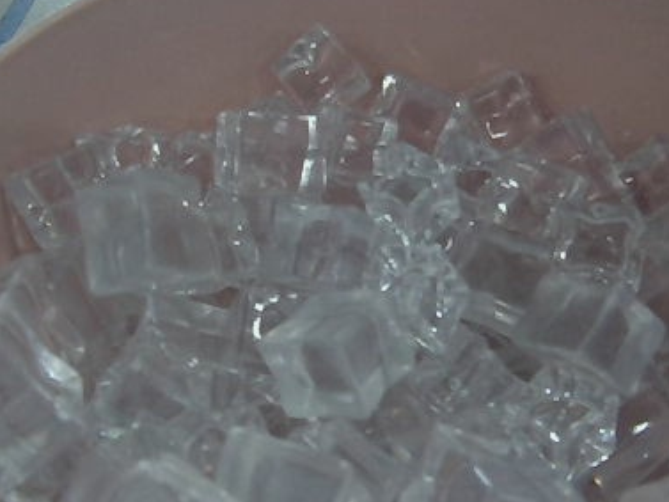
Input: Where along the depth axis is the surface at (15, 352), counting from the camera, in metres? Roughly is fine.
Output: Estimated at 0.14 metres.
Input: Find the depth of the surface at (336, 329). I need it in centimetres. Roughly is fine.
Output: Somewhere near 17 centimetres.
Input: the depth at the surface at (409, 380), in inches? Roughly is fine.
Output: Estimated at 7 inches.
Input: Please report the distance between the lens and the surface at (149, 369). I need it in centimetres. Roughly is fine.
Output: Depth: 16 centimetres.
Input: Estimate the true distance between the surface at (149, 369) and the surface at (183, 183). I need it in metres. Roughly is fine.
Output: Approximately 0.05 metres.
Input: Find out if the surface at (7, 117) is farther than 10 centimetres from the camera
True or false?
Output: True.
